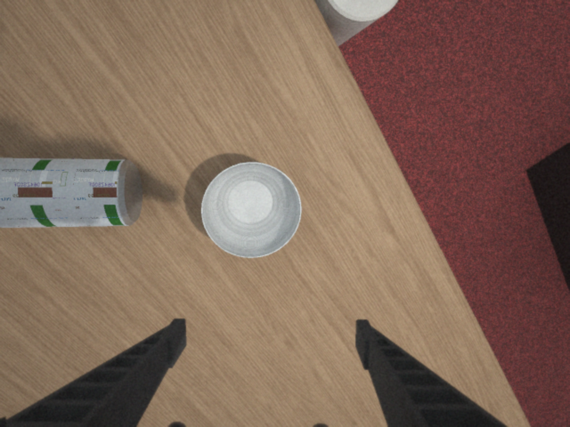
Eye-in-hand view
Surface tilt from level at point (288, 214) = 56 degrees
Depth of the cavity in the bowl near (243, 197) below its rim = 0.041m
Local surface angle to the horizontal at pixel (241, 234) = 48 degrees
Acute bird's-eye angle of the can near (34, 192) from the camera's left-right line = 2 degrees
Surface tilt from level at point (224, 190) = 44 degrees
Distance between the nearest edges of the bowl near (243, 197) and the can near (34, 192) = 0.066m
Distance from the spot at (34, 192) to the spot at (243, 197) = 0.194m
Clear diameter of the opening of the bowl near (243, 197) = 0.101m
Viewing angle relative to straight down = 19 degrees
